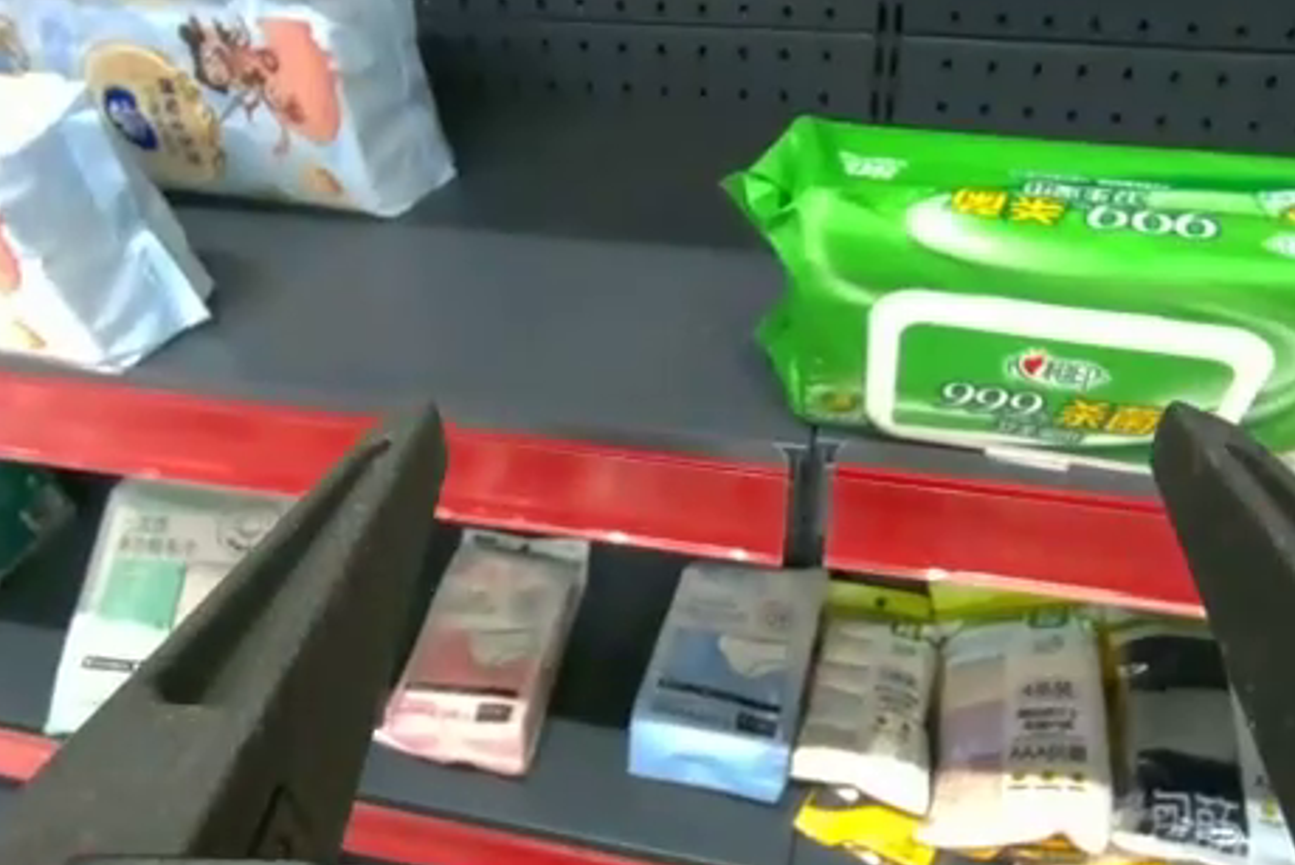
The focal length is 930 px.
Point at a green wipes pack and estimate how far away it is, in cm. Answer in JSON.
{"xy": [1048, 285], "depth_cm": 26.7}
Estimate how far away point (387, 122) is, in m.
0.469
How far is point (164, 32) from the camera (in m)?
0.444
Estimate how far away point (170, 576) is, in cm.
74.8
